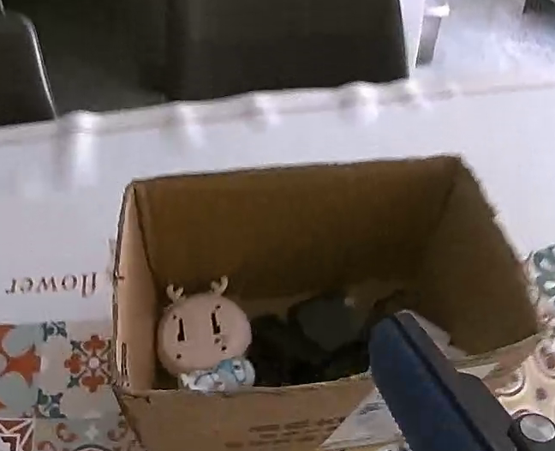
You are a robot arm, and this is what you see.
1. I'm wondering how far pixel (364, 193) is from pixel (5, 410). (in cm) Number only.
33.2
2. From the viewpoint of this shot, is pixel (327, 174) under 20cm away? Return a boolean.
False
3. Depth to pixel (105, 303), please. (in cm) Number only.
45.4
